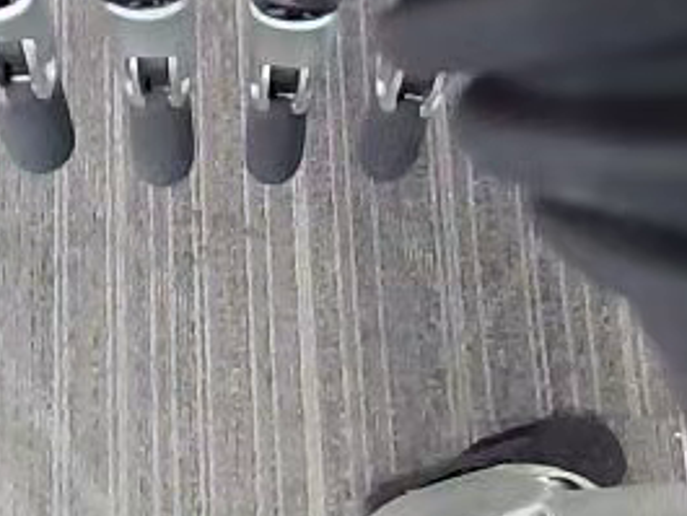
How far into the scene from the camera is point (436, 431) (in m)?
0.601

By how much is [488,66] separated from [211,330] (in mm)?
553

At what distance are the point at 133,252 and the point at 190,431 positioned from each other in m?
0.143

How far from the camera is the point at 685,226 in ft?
0.250

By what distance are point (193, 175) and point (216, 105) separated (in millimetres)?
58

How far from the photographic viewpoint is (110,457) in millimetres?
609

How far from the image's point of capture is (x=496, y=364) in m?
0.599

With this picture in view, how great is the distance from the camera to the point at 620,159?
0.232 ft

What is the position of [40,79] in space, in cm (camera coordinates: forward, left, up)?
(16.2, 6.4, 3.8)

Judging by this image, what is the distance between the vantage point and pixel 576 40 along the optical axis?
0.067 m

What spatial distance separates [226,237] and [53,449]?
0.681ft

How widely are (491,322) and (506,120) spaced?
1.757ft

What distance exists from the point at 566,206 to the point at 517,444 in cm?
51.2

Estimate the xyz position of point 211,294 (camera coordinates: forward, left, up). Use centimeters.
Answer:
(61.0, 10.1, -2.6)

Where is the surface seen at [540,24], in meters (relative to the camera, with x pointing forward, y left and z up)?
(0.067, -0.017, 0.020)

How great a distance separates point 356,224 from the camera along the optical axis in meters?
0.605

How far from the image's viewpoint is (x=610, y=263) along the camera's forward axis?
0.266 feet

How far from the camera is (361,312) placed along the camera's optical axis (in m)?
0.605
